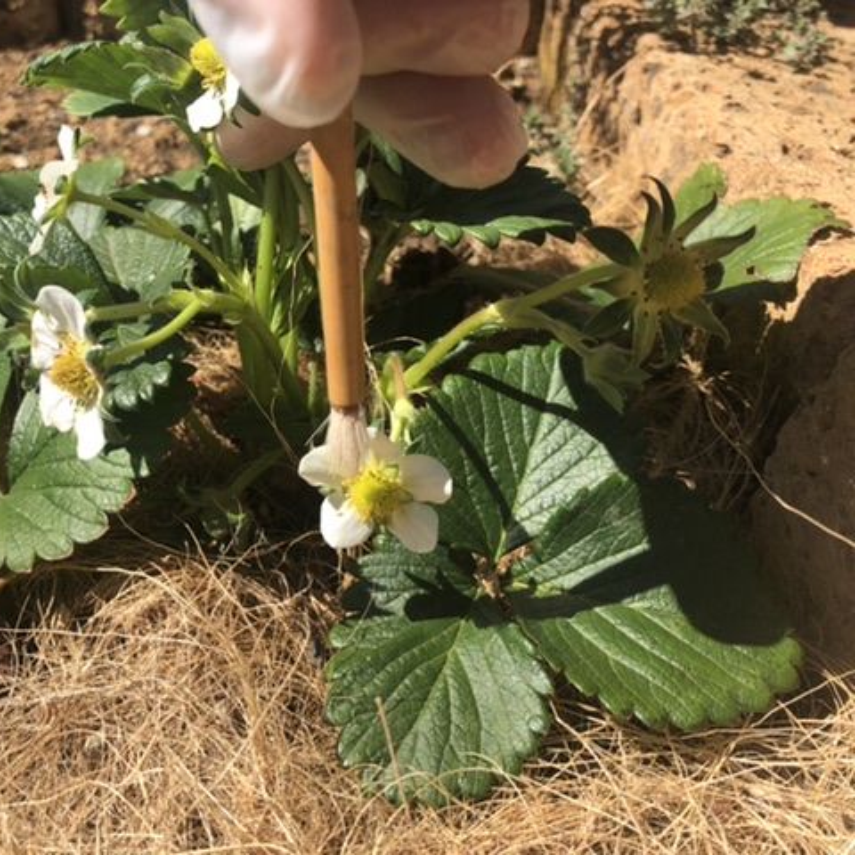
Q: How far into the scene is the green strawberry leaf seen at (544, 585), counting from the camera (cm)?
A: That's 36.8 cm.
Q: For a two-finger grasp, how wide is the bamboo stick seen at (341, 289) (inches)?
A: 0.3 in
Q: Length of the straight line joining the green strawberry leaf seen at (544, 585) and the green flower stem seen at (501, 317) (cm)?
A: They're about 5.3 cm apart.
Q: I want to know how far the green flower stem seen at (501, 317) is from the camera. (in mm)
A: Somewhere near 367 mm.
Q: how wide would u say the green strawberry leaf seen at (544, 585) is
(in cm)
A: The green strawberry leaf seen at (544, 585): about 8.2 cm.
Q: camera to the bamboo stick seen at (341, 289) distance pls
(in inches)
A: 12.7 in, roughly.
